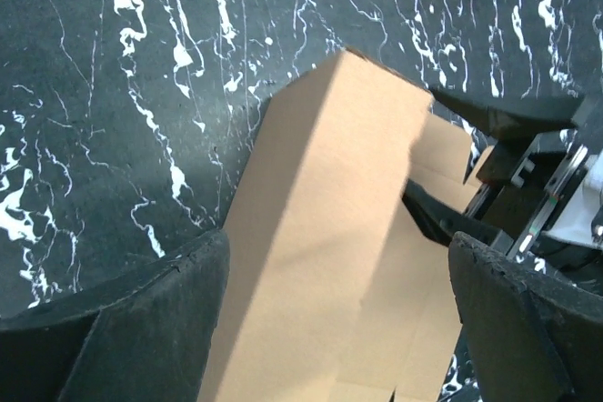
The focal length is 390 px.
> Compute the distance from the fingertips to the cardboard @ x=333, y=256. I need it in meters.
0.065 meters.
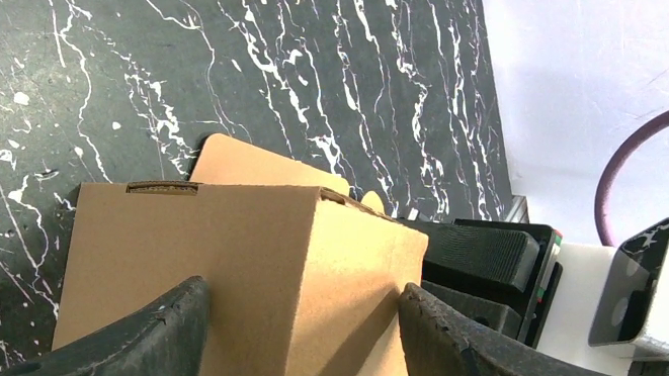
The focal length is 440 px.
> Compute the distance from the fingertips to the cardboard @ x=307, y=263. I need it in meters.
0.032 meters.
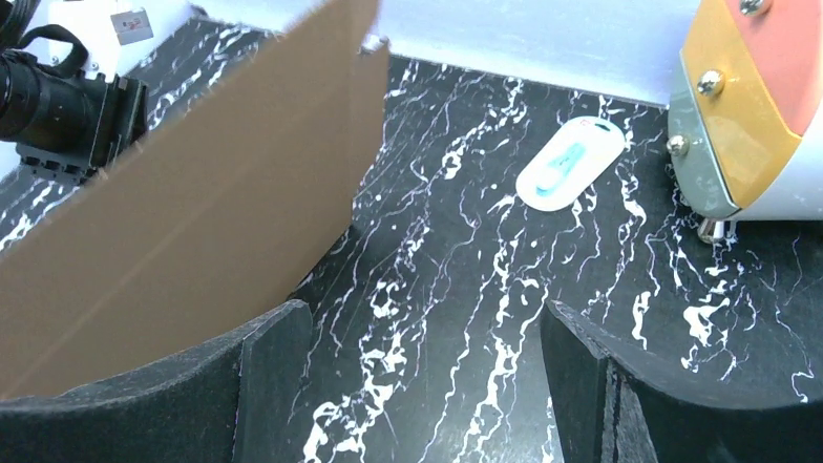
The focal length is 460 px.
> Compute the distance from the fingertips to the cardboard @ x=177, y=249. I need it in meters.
0.203 meters.
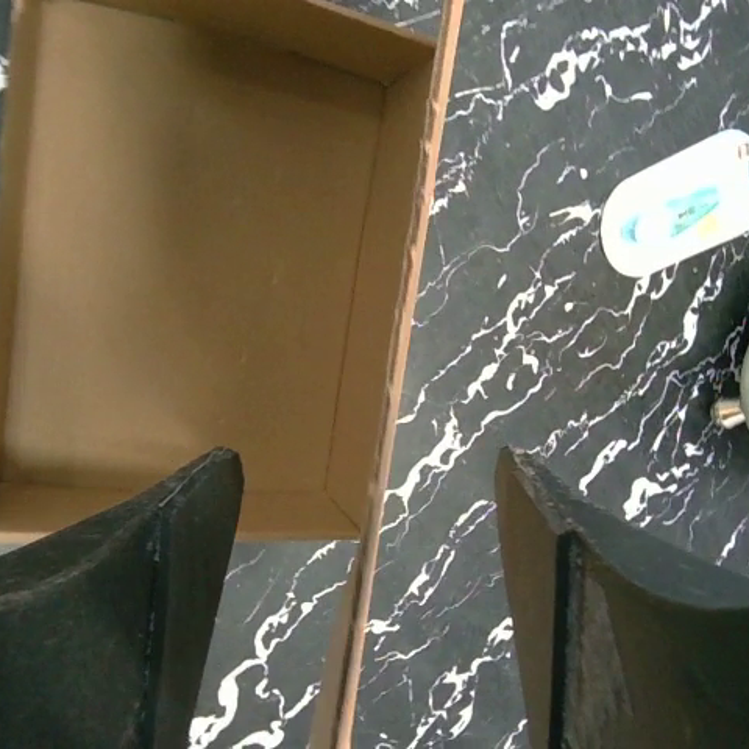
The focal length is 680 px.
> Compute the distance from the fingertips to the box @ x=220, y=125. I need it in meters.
0.269 meters.
